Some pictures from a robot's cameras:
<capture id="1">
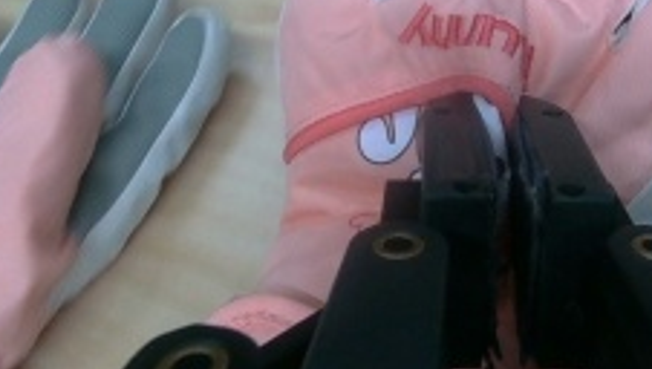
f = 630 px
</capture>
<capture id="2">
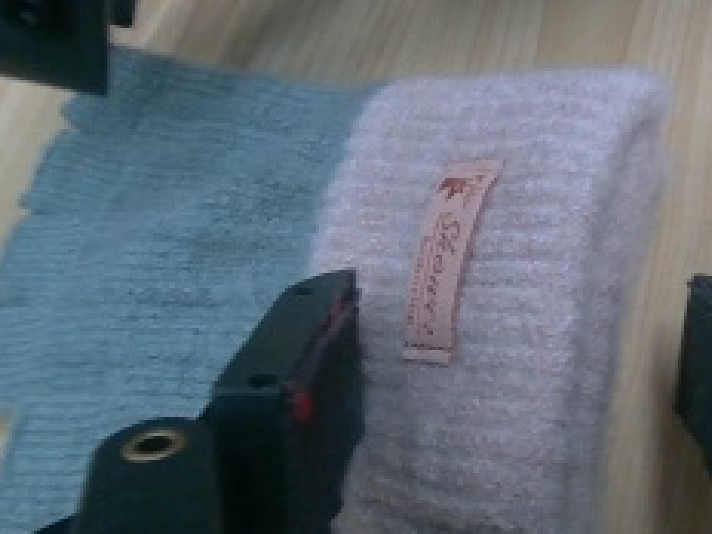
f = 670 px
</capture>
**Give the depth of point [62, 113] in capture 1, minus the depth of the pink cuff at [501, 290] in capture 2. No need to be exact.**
4 in

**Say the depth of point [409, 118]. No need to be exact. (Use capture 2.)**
5 in

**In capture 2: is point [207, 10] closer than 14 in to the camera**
yes

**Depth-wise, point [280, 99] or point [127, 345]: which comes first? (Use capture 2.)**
point [127, 345]

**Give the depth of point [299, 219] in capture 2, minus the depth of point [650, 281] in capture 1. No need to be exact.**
4 in

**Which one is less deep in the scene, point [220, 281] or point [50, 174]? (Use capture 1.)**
point [50, 174]

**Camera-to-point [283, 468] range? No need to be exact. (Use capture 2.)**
3 in

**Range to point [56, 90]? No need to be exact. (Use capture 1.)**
8 in

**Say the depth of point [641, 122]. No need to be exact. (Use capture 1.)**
4 in

